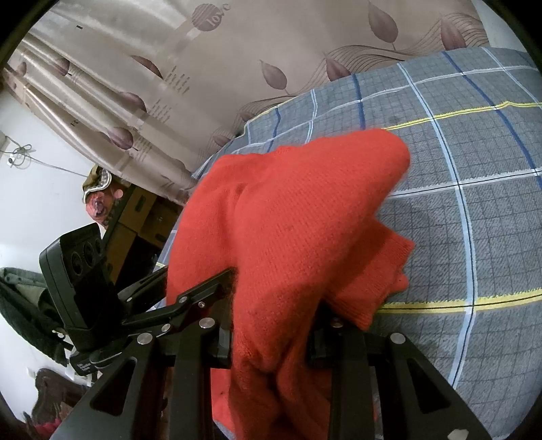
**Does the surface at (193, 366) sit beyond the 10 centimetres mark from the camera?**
No

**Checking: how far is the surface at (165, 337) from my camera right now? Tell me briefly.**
About 7.5 centimetres from the camera.

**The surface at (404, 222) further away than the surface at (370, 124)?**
No

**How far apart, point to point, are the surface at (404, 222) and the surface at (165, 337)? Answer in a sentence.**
I get 18.8 centimetres.

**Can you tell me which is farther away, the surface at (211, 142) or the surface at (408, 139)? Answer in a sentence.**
It would be the surface at (211, 142).

